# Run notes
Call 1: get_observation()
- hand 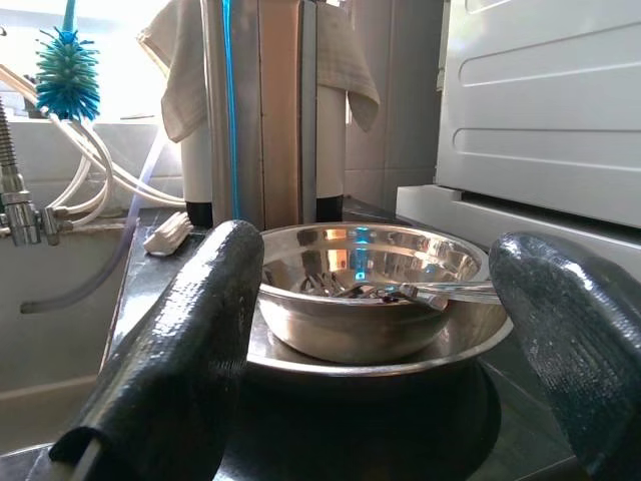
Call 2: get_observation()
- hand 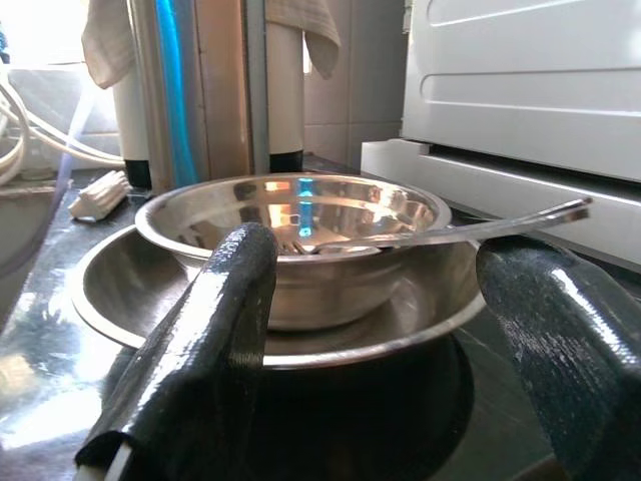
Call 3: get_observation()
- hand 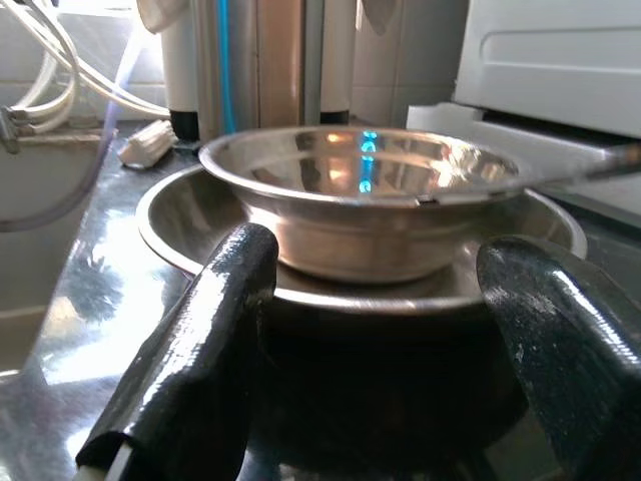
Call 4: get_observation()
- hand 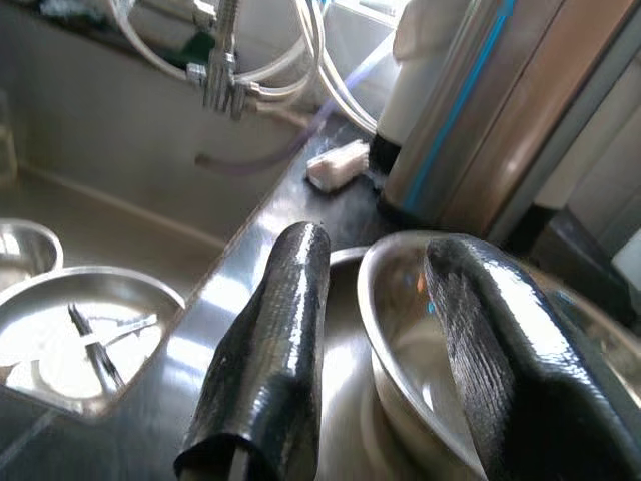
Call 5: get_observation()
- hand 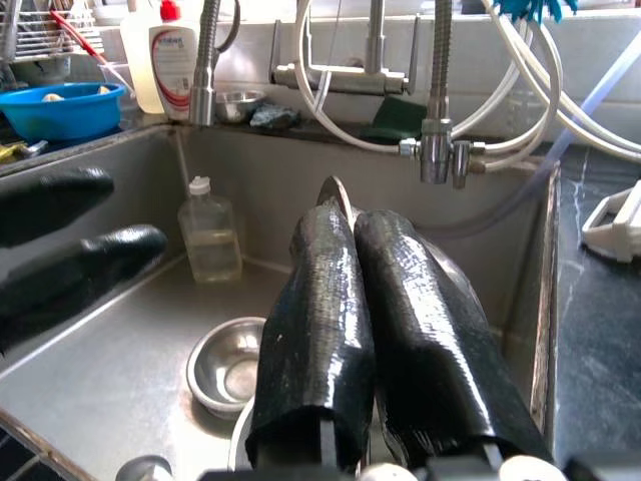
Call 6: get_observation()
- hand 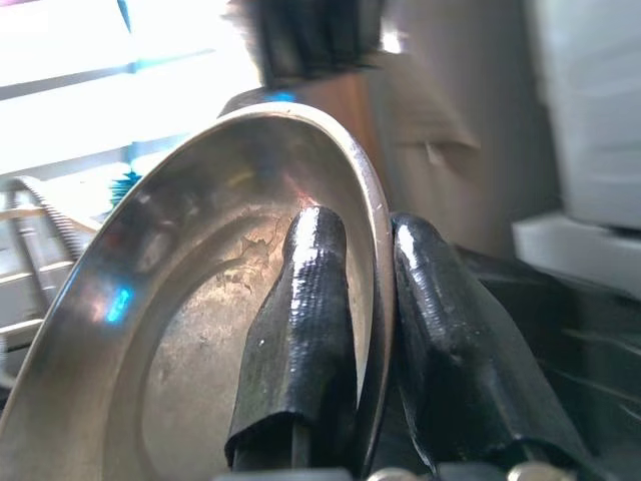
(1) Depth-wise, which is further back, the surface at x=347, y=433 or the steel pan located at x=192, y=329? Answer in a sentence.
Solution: Depth comparison of the surface at x=347, y=433 and the steel pan located at x=192, y=329: the farther is the steel pan located at x=192, y=329.
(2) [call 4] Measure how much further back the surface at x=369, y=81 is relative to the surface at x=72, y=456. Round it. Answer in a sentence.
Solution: With the surface at x=72, y=456 set to zero depth, the surface at x=369, y=81 sits at 36 cm.
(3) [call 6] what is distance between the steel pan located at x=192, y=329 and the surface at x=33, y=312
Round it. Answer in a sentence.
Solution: The distance of the steel pan located at x=192, y=329 from the surface at x=33, y=312 is about 45 cm.
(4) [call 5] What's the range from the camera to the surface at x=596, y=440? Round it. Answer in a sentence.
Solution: The range from the camera to the surface at x=596, y=440 is 13 cm.
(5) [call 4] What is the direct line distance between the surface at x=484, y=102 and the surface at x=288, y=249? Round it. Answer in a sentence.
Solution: The distance from the surface at x=484, y=102 to the surface at x=288, y=249 is 24 cm.
